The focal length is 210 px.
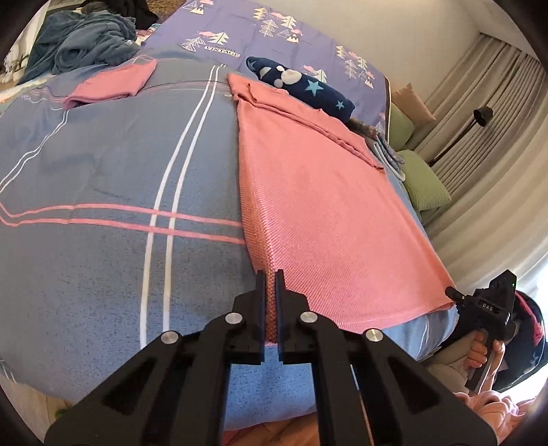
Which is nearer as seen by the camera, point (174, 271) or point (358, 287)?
point (174, 271)

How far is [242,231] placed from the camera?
0.151 metres

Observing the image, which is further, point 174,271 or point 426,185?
point 426,185

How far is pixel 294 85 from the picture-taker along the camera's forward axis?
0.525 m

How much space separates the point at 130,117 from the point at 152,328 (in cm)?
24.5

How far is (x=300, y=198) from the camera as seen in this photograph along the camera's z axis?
0.642ft

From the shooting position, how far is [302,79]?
517 mm

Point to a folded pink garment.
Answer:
(109,84)

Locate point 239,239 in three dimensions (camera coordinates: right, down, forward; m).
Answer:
(-0.022, 0.012, 0.145)

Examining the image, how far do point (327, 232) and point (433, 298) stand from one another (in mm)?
207

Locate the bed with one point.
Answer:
[85,178]

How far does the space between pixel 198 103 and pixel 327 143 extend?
9.23 inches

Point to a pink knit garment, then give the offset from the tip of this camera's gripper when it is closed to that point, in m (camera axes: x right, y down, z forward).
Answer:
(318, 191), offset (0.051, -0.068, 0.090)

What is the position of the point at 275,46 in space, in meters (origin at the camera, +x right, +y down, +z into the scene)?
(0.024, -0.937, 0.832)

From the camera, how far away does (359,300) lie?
0.152 meters

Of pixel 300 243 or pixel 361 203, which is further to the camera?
pixel 361 203

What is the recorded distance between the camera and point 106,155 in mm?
143

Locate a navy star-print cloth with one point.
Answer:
[304,85]

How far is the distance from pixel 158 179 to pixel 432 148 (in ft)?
6.053

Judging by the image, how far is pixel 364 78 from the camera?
1.079 m

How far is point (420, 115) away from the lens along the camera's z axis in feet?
3.934
